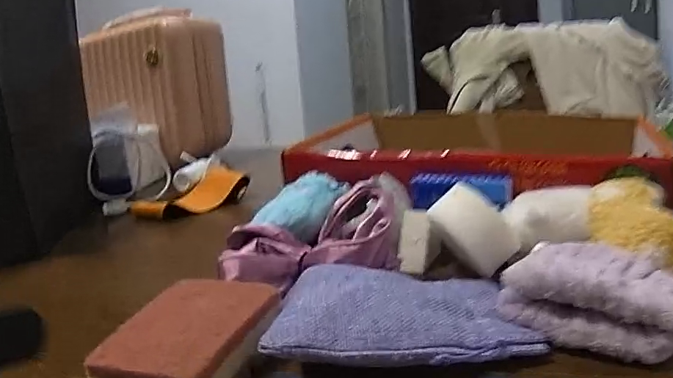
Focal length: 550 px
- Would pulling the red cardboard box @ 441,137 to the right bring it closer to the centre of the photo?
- no
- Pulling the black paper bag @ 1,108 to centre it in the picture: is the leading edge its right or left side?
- right
